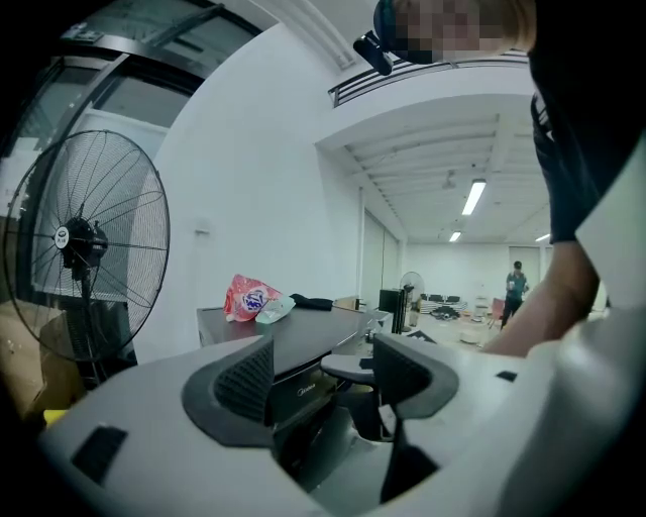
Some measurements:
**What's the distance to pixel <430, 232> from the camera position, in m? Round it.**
4.05 m

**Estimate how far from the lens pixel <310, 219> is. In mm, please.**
1457 mm

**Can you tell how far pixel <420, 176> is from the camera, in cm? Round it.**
207 cm

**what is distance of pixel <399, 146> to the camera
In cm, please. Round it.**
163 cm

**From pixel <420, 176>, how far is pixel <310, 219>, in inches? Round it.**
81 in

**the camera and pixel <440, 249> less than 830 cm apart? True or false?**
true

